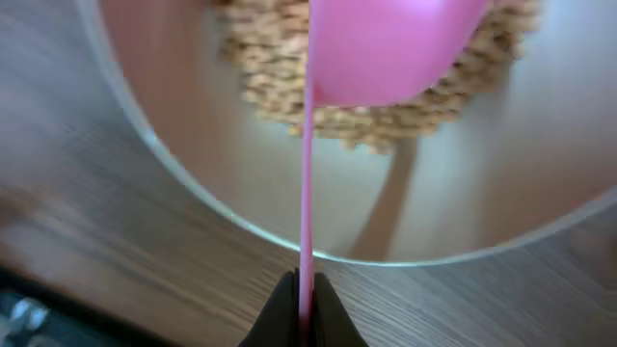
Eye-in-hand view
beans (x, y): (265, 66)
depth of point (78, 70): 8.1 inches
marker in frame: no
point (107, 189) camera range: 10.0 inches
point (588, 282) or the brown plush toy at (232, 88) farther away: no brown plush toy in view
